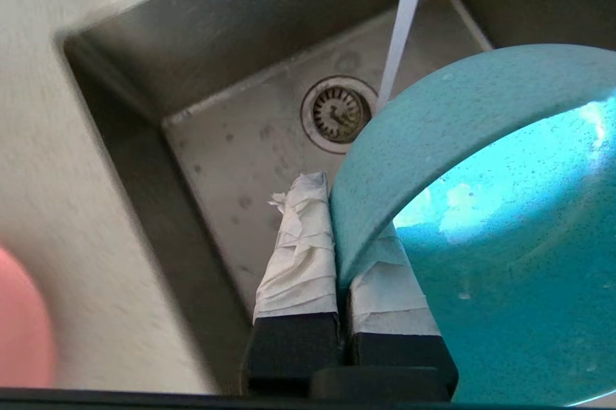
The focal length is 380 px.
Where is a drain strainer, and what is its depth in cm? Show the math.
Location: (340, 99)
Opposite edges: (312, 141), (357, 79)
Size in pixels = sqrt((357 - 312)^2 + (141 - 79)^2) = 77 px
Real size ≈ 11.5 cm
Depth = focal length * real size / size in pixels = 380 * 11.5 / 77 = 56.8 cm
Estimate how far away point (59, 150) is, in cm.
31.4
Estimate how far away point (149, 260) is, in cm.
29.8
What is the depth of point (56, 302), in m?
0.290
